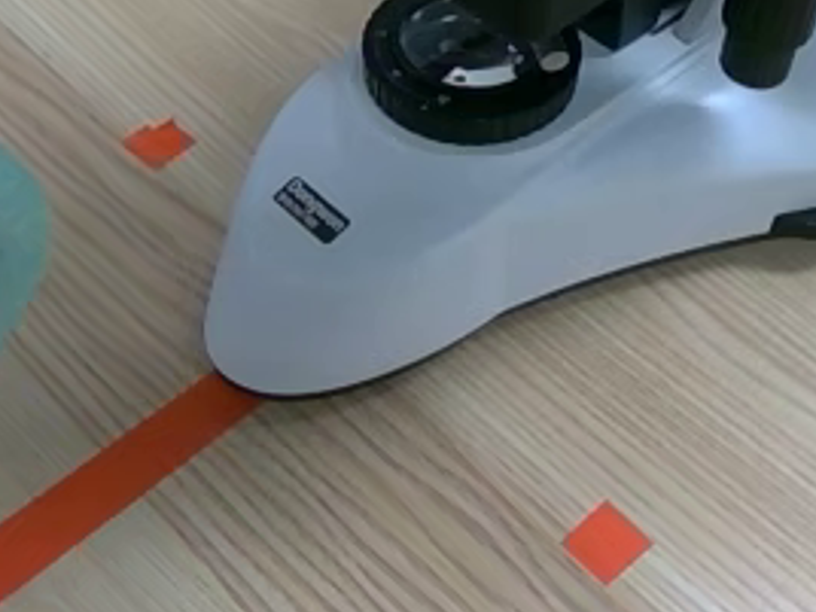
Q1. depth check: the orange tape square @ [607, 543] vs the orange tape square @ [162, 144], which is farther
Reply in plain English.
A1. Of the two, the orange tape square @ [607, 543] and the orange tape square @ [162, 144], the farther is the orange tape square @ [162, 144].

